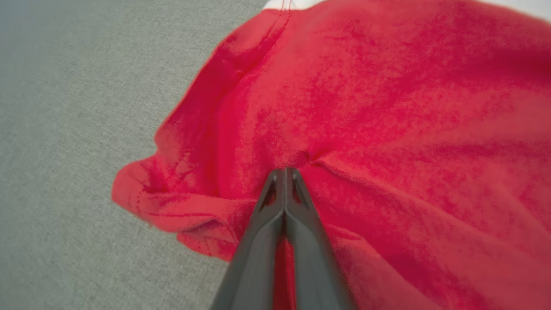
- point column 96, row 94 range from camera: 19.2 centimeters
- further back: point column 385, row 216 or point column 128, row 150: Point column 128, row 150
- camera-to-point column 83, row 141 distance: 17.5 centimeters
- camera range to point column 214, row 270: 11.6 centimeters
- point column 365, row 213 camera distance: 11.1 centimeters
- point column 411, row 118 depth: 12.2 centimeters
